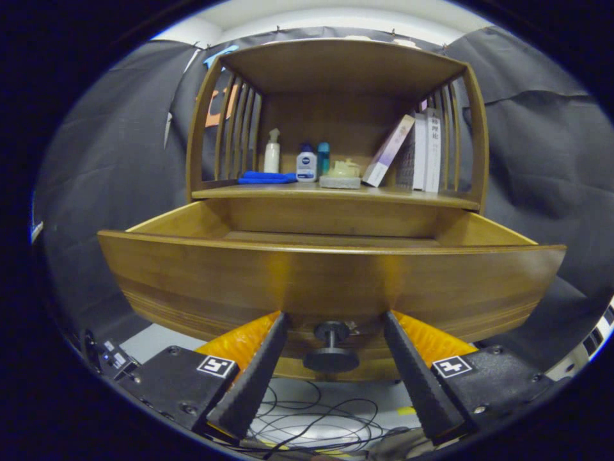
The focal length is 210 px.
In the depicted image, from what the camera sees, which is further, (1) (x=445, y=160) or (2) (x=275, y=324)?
(1) (x=445, y=160)

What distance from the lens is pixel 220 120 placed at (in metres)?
0.392

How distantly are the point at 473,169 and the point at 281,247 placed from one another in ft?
1.233

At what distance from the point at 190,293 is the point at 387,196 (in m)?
0.291

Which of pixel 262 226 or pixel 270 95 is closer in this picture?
pixel 262 226

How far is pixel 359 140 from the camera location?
0.582 m

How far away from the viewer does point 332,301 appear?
0.132 m

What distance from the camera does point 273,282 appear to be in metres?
0.133

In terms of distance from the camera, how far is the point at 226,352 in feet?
0.274

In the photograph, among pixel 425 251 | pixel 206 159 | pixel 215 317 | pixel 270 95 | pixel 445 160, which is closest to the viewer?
pixel 425 251

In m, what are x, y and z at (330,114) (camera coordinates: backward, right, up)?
(-0.562, 0.060, 0.431)

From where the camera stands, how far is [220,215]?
1.382ft

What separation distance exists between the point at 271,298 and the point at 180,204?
1127 mm

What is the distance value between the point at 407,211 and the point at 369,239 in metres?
0.109

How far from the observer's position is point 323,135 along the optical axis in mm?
592

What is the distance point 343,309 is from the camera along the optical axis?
0.134 meters

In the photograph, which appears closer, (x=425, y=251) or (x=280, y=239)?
(x=425, y=251)

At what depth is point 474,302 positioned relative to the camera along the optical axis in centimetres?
12.1

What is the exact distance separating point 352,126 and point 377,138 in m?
0.094

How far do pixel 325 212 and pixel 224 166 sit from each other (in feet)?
0.993

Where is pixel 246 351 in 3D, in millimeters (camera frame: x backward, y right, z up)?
(-88, -36, -72)

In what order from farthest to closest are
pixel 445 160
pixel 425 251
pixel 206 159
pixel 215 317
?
pixel 206 159, pixel 445 160, pixel 215 317, pixel 425 251

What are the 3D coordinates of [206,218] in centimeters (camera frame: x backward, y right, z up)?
(-36.8, -19.9, 2.7)
